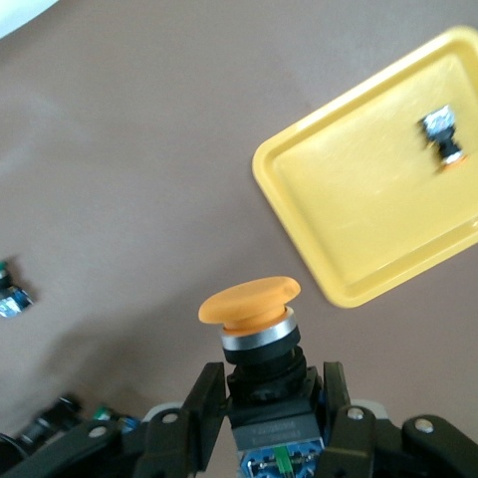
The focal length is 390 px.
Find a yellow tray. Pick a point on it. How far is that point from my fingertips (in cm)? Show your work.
Where the fingertips would meet: pixel (272, 380), depth: about 16.4 cm
Yellow tray: pixel (358, 189), depth: about 54.1 cm
Ahead = object depth - fingertip depth = 54.1 - 16.4 = 37.7 cm
Right of the fingertips: about 9.6 cm
Down from the fingertips: about -13.1 cm
Distance = sqrt(ahead^2 + right^2 + down^2) = sqrt(37.7^2 + 9.6^2 + (-13.1)^2) = 41.0 cm
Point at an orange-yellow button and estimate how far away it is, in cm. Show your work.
Pixel: (248, 308)
Opposite edges: (207, 322), (299, 291)
Span in pixels = sqrt((299 - 207)^2 + (322 - 291)^2) = 97 px
Actual span: about 3.6 cm
Distance = focal length * actual span / span in pixels = 390 * 3.6 / 97 = 14.5 cm
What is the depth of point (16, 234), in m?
0.56
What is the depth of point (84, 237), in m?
0.56
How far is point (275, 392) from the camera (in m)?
0.14
